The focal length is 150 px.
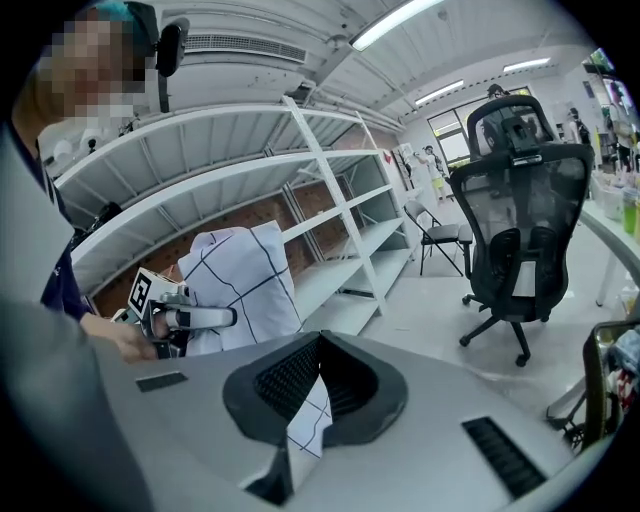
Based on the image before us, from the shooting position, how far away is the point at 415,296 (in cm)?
124.7

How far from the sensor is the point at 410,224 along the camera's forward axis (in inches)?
69.19

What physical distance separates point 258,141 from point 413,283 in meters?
1.993

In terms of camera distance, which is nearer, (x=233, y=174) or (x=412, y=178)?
(x=233, y=174)

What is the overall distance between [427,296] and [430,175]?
3563 millimetres

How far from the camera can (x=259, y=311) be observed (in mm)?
167

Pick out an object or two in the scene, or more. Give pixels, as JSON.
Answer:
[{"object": "chair", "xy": [520, 230]}]

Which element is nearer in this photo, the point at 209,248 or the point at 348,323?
the point at 209,248

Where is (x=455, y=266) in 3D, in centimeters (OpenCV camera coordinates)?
(125.7, 9.5, 114.2)

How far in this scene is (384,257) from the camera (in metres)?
1.867

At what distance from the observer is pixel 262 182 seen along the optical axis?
3.256ft

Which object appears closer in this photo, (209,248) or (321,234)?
(209,248)

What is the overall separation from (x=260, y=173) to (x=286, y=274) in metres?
0.934

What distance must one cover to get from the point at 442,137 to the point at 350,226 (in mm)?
5042

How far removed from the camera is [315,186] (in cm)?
170.0

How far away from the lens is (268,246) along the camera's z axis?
0.157 m

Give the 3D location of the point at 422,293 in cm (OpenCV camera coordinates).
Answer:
(94.1, 34.6, 123.4)

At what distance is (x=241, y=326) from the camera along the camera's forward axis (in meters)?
0.173
